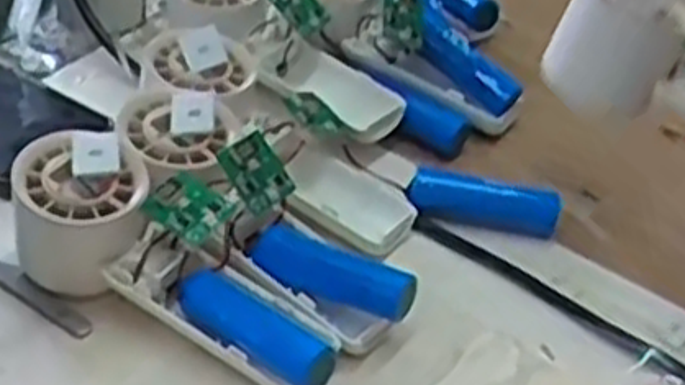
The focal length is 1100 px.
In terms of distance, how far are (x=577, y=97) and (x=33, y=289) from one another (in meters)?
0.28

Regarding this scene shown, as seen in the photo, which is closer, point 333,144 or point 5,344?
point 5,344

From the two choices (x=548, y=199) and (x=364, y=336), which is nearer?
(x=364, y=336)

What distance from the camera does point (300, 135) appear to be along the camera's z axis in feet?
1.80

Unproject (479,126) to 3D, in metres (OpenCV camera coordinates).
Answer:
(0.075, -0.036, 0.613)

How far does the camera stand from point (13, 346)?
45.4cm

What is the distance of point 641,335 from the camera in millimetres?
506

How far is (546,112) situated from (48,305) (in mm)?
281

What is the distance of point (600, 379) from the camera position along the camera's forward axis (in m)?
0.47

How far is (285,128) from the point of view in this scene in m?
0.55

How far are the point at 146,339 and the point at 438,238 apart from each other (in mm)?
158

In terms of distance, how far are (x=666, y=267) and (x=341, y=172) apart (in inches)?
6.75

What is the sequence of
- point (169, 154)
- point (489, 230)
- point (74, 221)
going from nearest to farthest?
point (74, 221)
point (169, 154)
point (489, 230)

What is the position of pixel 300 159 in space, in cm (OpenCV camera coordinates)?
(-2.1, -1.6, 54.9)

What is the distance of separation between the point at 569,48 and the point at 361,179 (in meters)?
0.12

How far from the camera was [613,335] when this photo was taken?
19.46 inches

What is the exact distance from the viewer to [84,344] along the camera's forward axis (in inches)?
18.11

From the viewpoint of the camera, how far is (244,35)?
1.999 ft

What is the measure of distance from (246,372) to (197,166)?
3.80 inches

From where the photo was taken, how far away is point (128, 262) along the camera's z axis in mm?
462

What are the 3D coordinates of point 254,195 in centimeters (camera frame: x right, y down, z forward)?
(-3.9, 0.1, 48.0)

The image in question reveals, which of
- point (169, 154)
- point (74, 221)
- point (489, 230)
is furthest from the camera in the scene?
point (489, 230)
